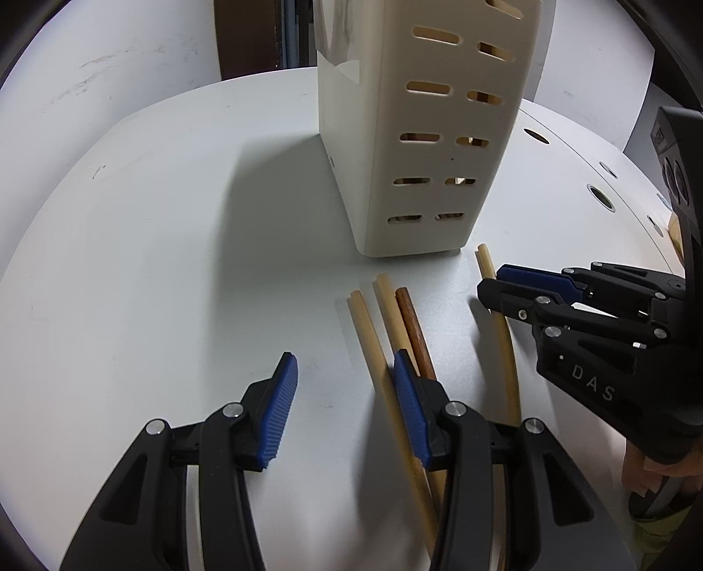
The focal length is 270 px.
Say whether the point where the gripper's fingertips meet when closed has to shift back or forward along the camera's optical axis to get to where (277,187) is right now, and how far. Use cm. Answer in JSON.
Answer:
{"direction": "forward", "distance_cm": 5.4}

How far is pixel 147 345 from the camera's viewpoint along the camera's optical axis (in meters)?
0.113

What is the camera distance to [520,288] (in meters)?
0.108

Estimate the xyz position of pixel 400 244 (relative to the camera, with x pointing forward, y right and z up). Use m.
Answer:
(0.140, 0.028, 0.027)

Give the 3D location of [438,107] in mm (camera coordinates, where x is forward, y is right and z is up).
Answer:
(76, 33, 68)

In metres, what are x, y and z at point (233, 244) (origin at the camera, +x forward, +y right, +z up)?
(0.152, -0.069, 0.031)

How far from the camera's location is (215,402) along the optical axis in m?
0.102

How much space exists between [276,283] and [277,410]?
7.2cm

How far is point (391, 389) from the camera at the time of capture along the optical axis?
0.360 feet

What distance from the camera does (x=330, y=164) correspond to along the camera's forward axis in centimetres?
20.3

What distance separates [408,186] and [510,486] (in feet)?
0.390

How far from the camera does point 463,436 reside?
0.061 meters

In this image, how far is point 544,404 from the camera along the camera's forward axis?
0.102 metres

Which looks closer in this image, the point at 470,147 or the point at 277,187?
the point at 470,147

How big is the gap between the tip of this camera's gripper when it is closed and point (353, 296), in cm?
3.4

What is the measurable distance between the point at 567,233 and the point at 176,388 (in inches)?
11.93

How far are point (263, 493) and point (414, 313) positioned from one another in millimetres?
106

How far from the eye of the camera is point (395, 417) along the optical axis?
103 mm

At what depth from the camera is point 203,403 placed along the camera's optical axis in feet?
0.331

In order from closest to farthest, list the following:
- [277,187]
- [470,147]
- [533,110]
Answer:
[470,147] → [277,187] → [533,110]

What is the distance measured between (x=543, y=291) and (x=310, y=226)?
0.436ft

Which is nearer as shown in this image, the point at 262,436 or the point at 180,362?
the point at 262,436

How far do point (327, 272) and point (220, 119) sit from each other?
1.066 ft

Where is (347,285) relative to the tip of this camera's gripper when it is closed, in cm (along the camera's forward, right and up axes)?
(0.7, 0.0, 4.0)

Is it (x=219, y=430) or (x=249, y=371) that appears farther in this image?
(x=249, y=371)

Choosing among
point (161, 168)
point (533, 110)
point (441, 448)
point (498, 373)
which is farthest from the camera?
point (533, 110)

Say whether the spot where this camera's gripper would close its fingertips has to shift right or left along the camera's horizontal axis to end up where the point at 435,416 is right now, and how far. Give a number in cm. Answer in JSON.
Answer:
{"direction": "right", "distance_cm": 2.7}
